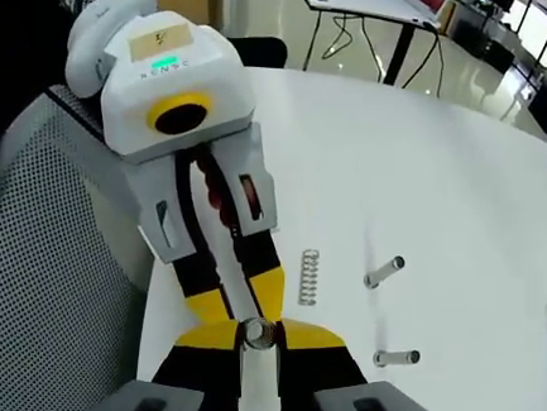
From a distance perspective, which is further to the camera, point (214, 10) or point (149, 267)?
point (214, 10)

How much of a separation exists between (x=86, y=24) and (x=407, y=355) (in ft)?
0.922

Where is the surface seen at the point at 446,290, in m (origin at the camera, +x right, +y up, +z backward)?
(0.201, -0.096, -0.250)

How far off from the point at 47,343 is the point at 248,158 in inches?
8.18

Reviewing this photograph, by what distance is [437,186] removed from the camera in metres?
0.330

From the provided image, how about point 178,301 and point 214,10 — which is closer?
point 178,301

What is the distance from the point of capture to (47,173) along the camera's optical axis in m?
0.152

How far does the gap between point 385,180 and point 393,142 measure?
0.082 m

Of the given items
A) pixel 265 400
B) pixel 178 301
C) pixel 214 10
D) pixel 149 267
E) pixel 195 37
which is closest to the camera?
pixel 195 37

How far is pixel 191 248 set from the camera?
0.143 metres

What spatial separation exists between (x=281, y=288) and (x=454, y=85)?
298.0 cm

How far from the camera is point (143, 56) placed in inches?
3.06

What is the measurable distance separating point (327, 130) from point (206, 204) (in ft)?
0.651

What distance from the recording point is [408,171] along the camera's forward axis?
0.338 m

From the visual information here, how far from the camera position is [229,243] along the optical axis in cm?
26.3

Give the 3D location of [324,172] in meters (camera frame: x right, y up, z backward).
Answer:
(0.062, 0.040, -0.321)

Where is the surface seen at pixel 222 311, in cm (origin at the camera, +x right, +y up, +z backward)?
(-2.8, -6.1, -14.4)

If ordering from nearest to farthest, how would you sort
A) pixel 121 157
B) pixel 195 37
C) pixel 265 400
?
pixel 195 37 < pixel 121 157 < pixel 265 400

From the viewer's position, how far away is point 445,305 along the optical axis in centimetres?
24.0

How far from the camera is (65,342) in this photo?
0.147m

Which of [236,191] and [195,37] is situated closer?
[195,37]

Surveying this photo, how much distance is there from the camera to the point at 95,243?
19.9 cm

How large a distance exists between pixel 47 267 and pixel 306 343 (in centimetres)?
19.3
